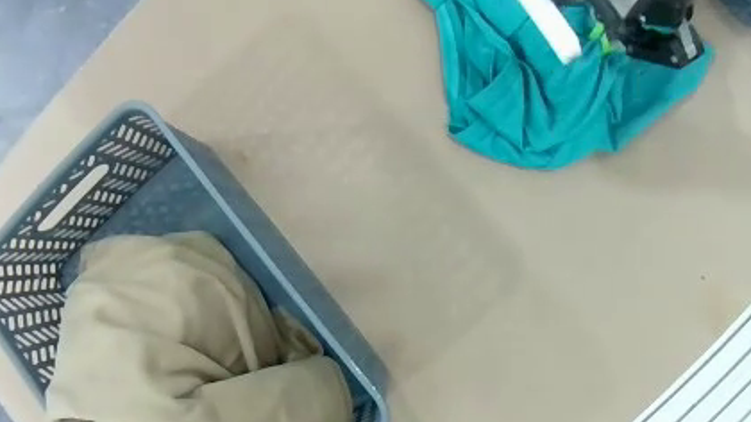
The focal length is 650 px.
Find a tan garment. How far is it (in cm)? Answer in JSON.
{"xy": [176, 349], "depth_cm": 43.6}
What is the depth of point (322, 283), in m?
0.558
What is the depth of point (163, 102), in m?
0.579
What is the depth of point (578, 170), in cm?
51.1
